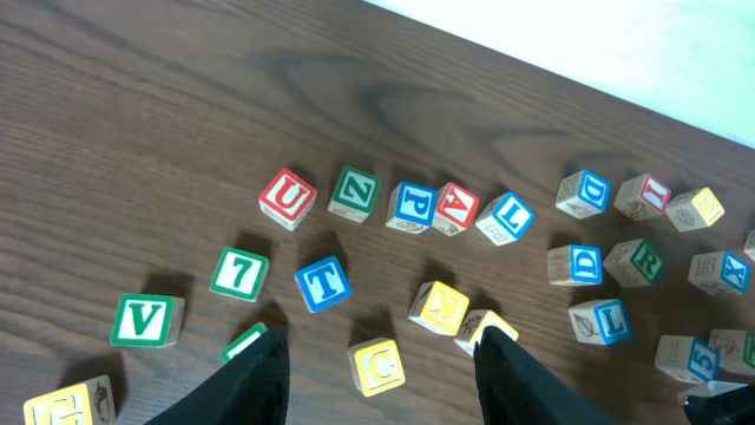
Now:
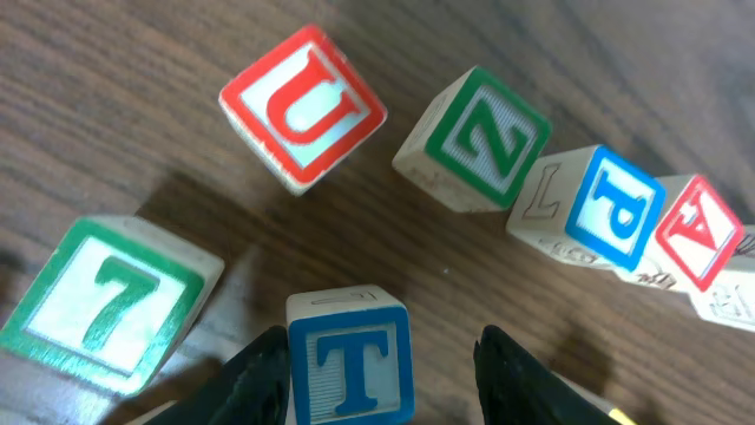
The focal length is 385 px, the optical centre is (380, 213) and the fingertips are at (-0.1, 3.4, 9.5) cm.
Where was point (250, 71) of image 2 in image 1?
[267, 189]
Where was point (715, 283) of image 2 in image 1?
[478, 225]
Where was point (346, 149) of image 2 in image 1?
[304, 206]
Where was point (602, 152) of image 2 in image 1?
[404, 183]
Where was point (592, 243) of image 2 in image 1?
[409, 218]
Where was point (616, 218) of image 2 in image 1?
[417, 207]
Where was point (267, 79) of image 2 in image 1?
[273, 190]
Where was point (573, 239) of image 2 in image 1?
[400, 218]
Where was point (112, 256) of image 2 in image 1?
[236, 257]
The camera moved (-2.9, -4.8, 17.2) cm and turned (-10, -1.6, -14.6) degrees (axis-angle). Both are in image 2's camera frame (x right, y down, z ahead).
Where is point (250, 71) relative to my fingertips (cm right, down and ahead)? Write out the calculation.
Match in image 1: (267, 189)
Lens distortion: too large to triangulate
Depth ≈ 9.0 cm
Right of the camera = (x − centre x) × depth ÷ focal length = (250 − 380) × 9.0 ÷ 385 = -3.0 cm
Down from the camera = (y − centre y) × depth ÷ focal length = (71 − 213) × 9.0 ÷ 385 = -3.3 cm
Offset = (right, down, depth) − fingertips = (-3.0, -3.3, 9.0) − (-0.1, 3.4, 9.5) = (-2.9, -6.7, -0.5) cm
If I closed now, would that point be between the fingertips? no
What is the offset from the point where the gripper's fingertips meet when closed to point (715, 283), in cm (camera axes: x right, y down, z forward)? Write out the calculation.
Match in image 1: (478, 225)
Lens distortion: small
Corrected for the turn = (478, 225) rotated by (10, 1.6, 14.6) degrees = (492, 184)
Parallax in x = 492 − 715 = -223 px
Pixels from centre = 492 − 380 = 112 px
Depth = (focal length × move right − pixels from centre × move ahead) ÷ parallax = (385 × (-2.9) − 112 × 17.2) ÷ (-223) = (-1116.5 − 1926.4) ÷ (-223) = -3042.9 ÷ (-223) = 13.6 cm
Right of the camera ≈ 12.0 cm
Down from the camera ≈ 2.6 cm
Offset = (right, down, depth) − fingertips = (12.0, 2.6, 13.6) − (-0.1, 3.4, 9.5) = (12.1, -0.8, 4.1) cm
If I closed now, would that point be between the fingertips? no
